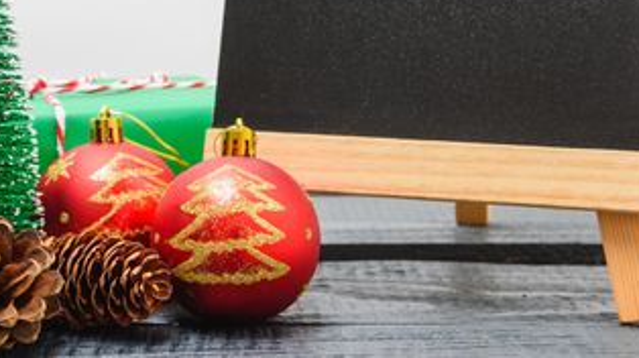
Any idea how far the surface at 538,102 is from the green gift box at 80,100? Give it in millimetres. 231
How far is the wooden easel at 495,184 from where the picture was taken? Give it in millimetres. 795
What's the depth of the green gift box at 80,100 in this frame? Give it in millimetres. 941
